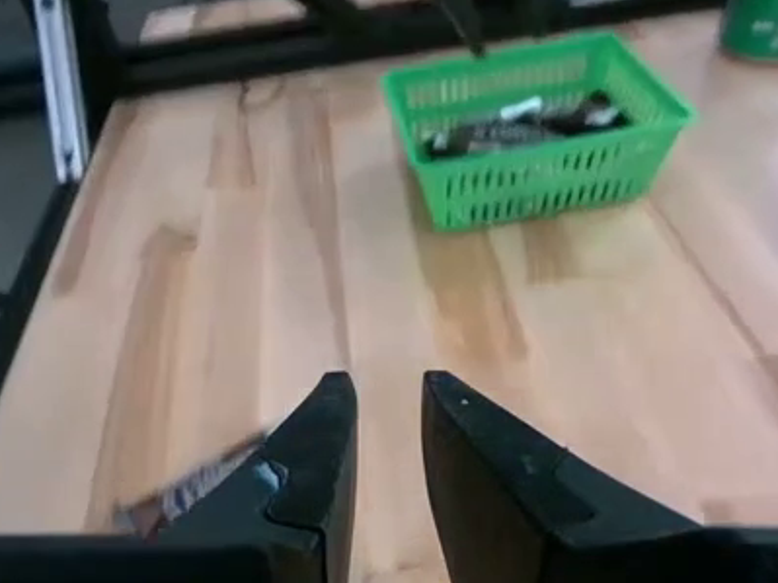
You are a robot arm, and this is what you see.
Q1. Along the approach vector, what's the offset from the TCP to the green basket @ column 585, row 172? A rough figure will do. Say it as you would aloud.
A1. Ten inches

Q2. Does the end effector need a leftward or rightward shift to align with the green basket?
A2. Right

